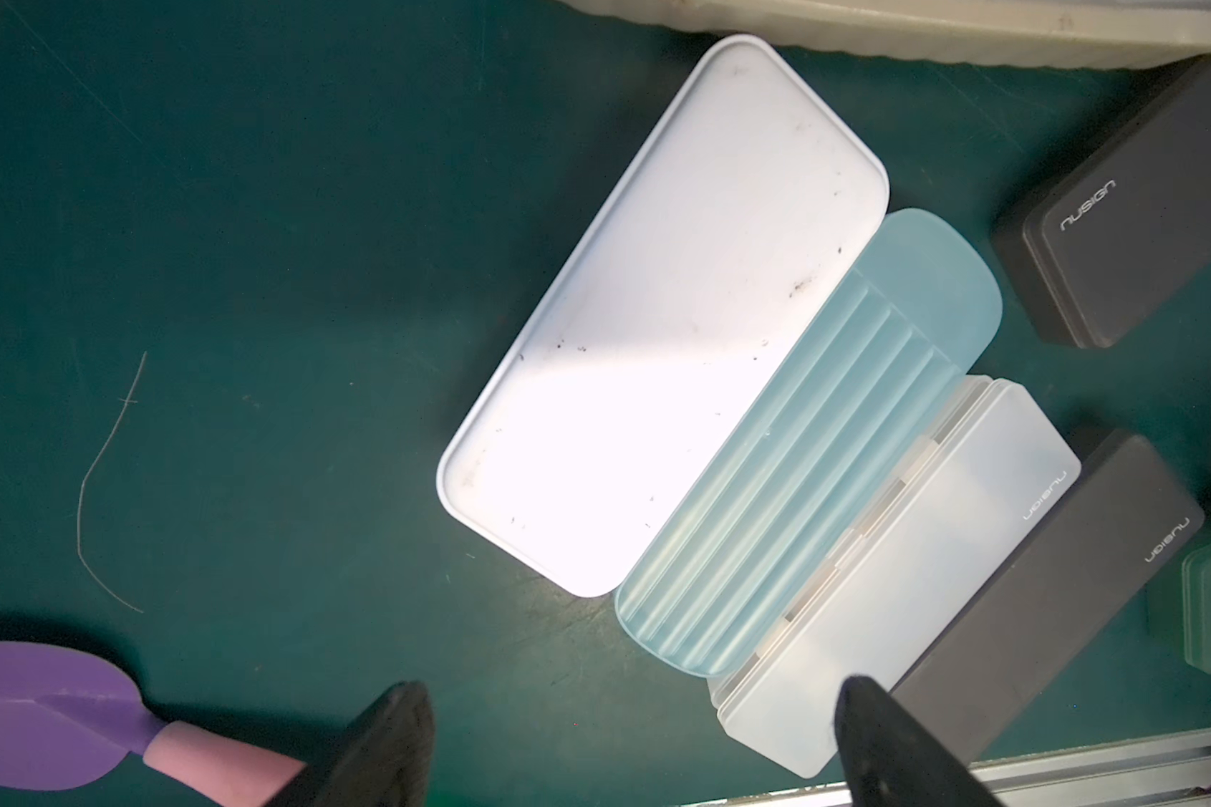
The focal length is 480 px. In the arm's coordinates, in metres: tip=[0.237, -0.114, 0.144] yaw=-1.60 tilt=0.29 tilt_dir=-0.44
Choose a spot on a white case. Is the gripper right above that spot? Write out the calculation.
White case: at (992, 465)
Where the gripper would land: (609, 476)
Error right in the image ≈ 0.174 m
Error up in the image ≈ -0.006 m (as if seen from straight overhead; perspective puts the point's pixel above the landing spot)
Image right, in the arm's axes = (cos(yaw), sin(yaw)) = (cos(-1.60), sin(-1.60)) = (-0.029, -1.000)
Image up, in the arm's axes = (-sin(yaw), cos(yaw)) = (1.000, -0.029)
Move = error right * image right + error up * image up = 0.174 * (-0.029, -1.000) + (-0.006) * (1.000, -0.029) = (-0.011, -0.174) m
Goal = tip + move = (0.237, -0.114) + (-0.011, -0.174) = (0.226, -0.288) m
Distance to move = sqrt((-0.011)^2 + (-0.174)^2) = 0.174 m
Lined up (within 0.02 m)? 0.174 >= 0.02, so no
